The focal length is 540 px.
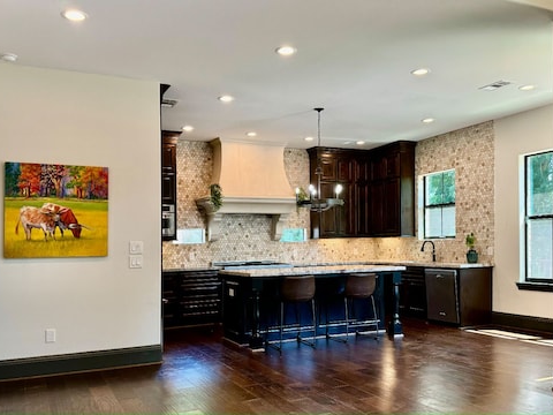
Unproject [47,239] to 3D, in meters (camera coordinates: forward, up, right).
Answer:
(4.96, -0.29, -2.08)

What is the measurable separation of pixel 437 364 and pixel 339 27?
10.6 feet

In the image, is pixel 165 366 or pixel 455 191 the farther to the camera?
pixel 455 191

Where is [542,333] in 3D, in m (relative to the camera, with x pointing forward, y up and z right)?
(6.73, -1.56, 3.29)

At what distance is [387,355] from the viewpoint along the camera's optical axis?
5618mm

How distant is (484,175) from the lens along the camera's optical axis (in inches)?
306

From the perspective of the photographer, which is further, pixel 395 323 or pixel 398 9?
pixel 395 323

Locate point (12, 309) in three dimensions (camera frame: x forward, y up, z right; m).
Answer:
(4.83, -0.90, -2.34)

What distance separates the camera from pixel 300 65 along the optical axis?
506cm

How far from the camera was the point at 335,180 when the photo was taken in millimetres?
9712

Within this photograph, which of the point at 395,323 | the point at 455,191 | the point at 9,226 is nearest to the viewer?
the point at 9,226

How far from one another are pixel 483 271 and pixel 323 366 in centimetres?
346

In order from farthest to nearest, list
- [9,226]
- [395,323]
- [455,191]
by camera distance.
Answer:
1. [455,191]
2. [395,323]
3. [9,226]

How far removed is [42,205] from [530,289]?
19.3 ft

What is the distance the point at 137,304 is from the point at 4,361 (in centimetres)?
122

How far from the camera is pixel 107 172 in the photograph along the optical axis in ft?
17.1

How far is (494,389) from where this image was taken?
4.31 metres

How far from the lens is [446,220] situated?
8.61 m

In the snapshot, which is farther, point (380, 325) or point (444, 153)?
point (444, 153)

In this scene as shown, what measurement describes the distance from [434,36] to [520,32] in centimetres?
67

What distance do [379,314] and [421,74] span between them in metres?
3.21

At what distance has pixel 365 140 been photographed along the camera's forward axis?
8.99 meters

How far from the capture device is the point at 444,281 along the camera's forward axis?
7571 mm
